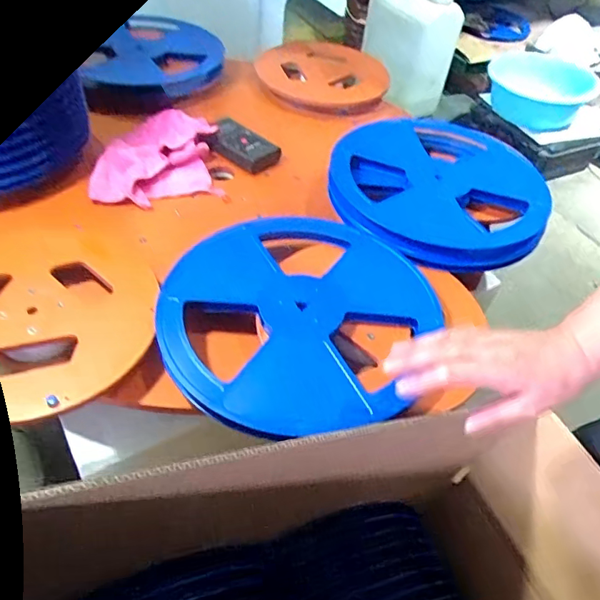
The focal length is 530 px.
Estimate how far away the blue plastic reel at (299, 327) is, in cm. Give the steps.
Edges: (155, 323), (445, 323)
True size ≈ 34.1 cm
Size in the image = 445 - 155 = 290 px
Depth = focal length * true size / size in the image = 530 * 34.1 / 290 = 62.3 cm
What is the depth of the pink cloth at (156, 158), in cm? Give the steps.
Edges: (87, 193), (224, 193)
True size ≈ 22.7 cm
Size in the image = 224 - 87 = 137 px
Depth = focal length * true size / size in the image = 530 * 22.7 / 137 = 87.8 cm
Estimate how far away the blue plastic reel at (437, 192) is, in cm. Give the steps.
Edges: (329, 159), (545, 231)
True size ≈ 34.6 cm
Size in the image = sqrt((545 - 329)^2 + (231 - 159)^2) = 228 px
Depth = focal length * true size / size in the image = 530 * 34.6 / 228 = 80.4 cm
